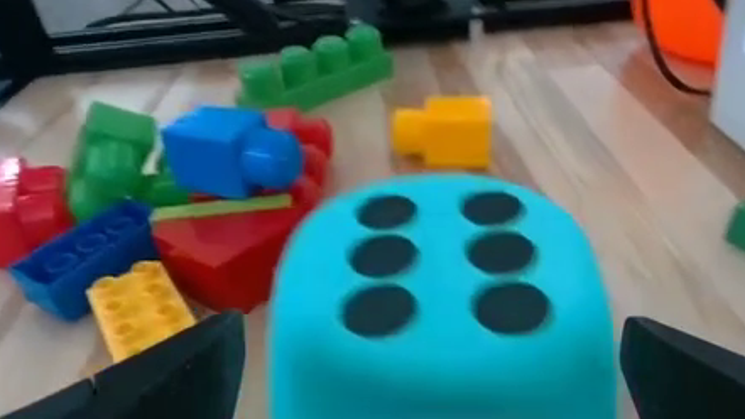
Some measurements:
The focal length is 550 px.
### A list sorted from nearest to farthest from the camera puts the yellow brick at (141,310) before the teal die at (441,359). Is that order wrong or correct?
wrong

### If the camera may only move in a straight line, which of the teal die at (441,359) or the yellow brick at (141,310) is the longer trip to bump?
the yellow brick

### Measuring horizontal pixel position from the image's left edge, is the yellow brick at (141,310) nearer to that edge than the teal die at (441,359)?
yes

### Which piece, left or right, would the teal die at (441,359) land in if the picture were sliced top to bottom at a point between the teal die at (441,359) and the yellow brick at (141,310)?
right

